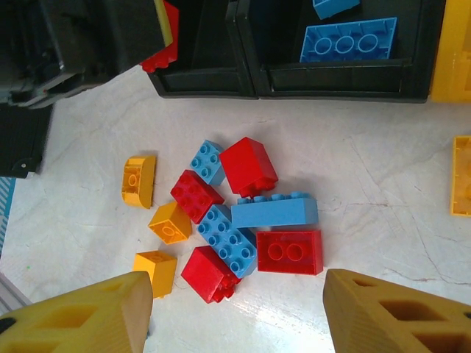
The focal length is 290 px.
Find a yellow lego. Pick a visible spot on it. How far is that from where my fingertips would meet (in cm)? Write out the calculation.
Where the fingertips would meet: at (236, 286), depth: about 9.3 cm
Yellow lego: at (140, 167), depth: about 32.6 cm
Forward = object depth - fingertip depth = 32.6 - 9.3 = 23.3 cm
Right of the fingertips: about -10.5 cm
Down from the fingertips: about -4.7 cm
Straight-line distance = sqrt(forward^2 + right^2 + down^2) = sqrt(23.3^2 + (-10.5)^2 + (-4.7)^2) = 26.0 cm
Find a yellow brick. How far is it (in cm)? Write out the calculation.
Location: (171, 223)
Opposite edges: (157, 209), (187, 239)
Size in the image = sqrt((187 - 157)^2 + (239 - 209)^2) = 42 px
True size: about 4.6 cm
Depth = focal length * true size / size in the image = 290 * 4.6 / 42 = 31.8 cm
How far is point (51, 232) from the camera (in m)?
0.462
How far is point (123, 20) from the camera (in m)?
0.152
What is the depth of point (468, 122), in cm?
18.7
